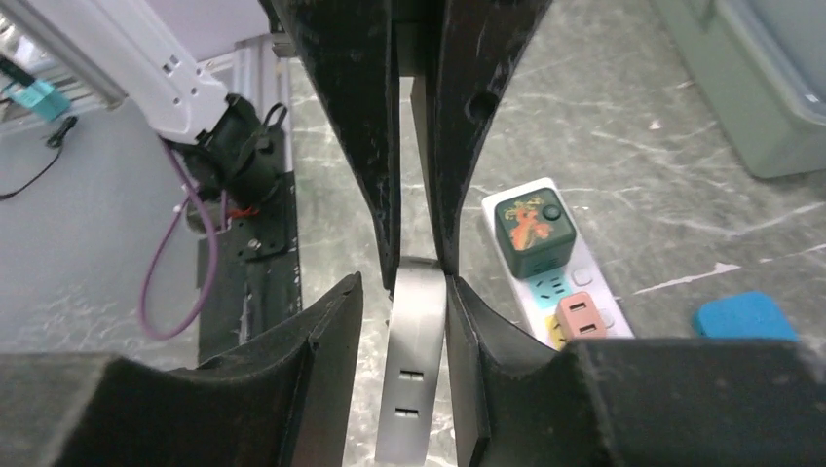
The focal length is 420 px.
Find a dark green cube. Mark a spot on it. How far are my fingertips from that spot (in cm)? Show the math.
Where the fingertips would meet: at (404, 284), depth ≈ 14.9 cm
Dark green cube: at (535, 226), depth ≈ 35.5 cm
Forward = object depth - fingertip depth = 35.5 - 14.9 = 20.6 cm
Right of the fingertips ≈ 10.2 cm
Down from the fingertips ≈ -2.3 cm
Straight-line distance = sqrt(forward^2 + right^2 + down^2) = sqrt(20.6^2 + 10.2^2 + (-2.3)^2) = 23.1 cm
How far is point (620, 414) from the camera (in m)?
0.030
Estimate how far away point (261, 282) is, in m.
0.480
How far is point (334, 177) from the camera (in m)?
0.533
